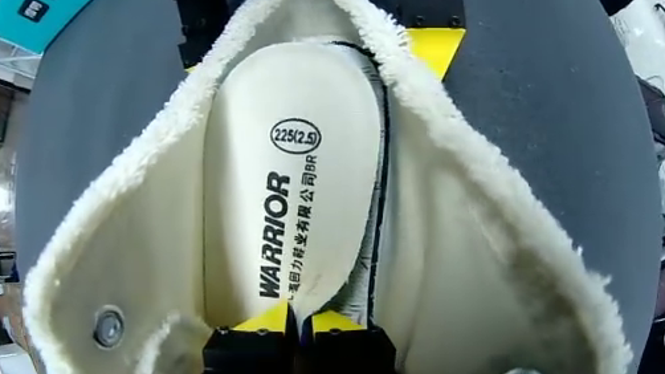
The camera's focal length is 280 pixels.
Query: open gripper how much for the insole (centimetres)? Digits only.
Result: 5.6
